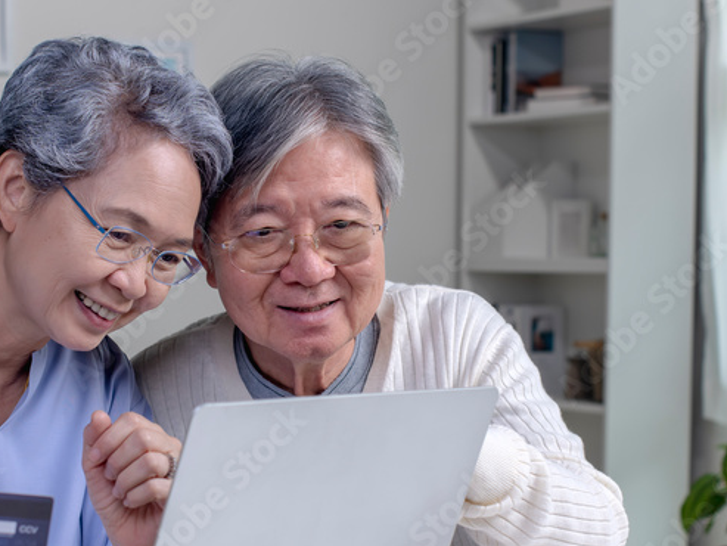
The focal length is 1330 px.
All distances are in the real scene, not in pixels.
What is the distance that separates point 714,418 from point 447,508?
3.08 m

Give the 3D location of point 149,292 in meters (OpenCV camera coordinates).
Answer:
(-0.24, 0.02, 1.45)

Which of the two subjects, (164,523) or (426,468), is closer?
(164,523)

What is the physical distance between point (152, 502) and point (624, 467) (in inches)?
121

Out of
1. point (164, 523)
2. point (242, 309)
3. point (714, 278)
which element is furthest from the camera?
point (714, 278)

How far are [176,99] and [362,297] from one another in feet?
1.16

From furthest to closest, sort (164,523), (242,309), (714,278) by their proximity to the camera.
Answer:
(714,278), (242,309), (164,523)

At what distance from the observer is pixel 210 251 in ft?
5.40

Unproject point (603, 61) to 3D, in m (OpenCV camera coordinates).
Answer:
(0.80, -0.70, 4.49)

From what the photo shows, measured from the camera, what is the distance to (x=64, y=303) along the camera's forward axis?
55.6 inches

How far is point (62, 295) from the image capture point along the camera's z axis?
1.41 metres

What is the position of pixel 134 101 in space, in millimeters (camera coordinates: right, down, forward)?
(-249, -187, 1440)

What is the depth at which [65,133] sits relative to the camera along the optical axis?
1.41m

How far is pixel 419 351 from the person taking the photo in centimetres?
176

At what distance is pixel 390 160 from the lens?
5.55ft

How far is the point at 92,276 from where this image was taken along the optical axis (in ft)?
4.58

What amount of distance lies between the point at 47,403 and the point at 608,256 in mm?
2848

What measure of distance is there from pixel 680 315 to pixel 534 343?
571 mm

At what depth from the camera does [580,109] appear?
4198 mm

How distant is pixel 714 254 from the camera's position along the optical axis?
13.5 ft

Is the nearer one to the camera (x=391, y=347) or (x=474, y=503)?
(x=474, y=503)

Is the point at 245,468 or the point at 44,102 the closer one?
the point at 245,468

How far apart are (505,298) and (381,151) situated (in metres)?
3.09
